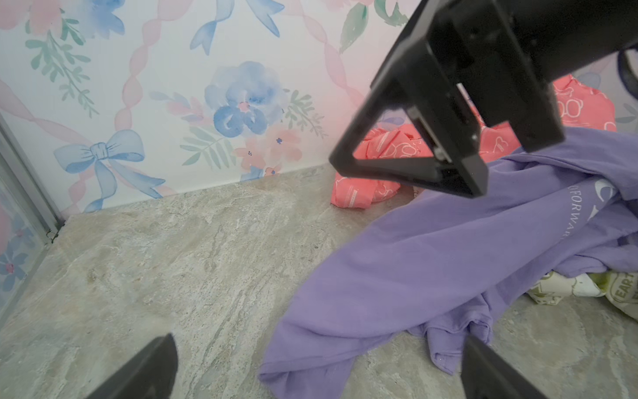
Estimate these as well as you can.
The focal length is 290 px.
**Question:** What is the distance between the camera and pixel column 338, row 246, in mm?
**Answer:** 455 mm.

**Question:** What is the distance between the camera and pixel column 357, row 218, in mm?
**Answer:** 505 mm.

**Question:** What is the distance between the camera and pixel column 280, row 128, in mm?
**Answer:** 611 mm.

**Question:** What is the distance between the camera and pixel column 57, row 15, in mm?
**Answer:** 417 mm.

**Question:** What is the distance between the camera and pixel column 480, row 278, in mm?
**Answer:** 331 mm.

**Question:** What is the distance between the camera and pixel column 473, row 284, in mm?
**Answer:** 332 mm.

